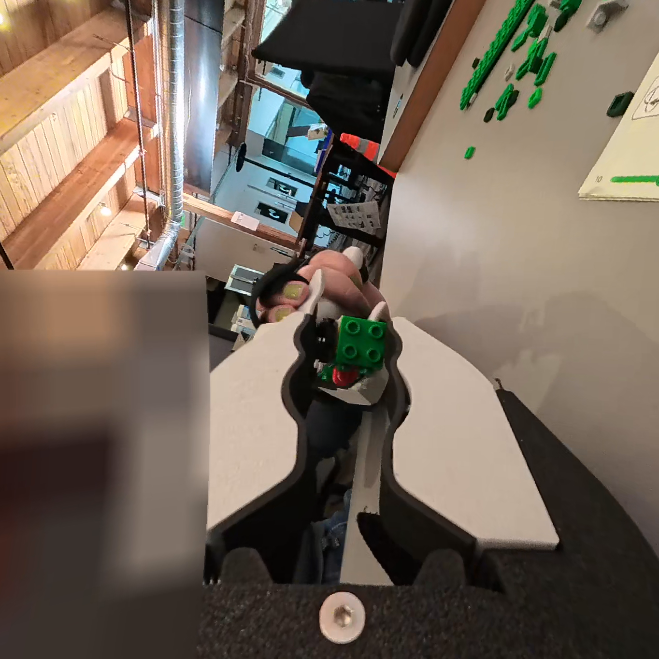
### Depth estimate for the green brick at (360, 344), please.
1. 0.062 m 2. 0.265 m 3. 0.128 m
3. 0.128 m

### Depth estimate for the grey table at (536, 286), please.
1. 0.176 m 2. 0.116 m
1. 0.176 m

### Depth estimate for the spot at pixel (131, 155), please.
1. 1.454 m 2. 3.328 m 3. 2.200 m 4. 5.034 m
4. 5.034 m

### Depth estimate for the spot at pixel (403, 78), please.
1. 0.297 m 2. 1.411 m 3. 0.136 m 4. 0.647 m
4. 0.647 m

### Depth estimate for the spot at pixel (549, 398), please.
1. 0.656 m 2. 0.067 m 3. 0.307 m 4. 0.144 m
4. 0.144 m

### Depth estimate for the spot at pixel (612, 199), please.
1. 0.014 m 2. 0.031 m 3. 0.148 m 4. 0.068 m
3. 0.148 m

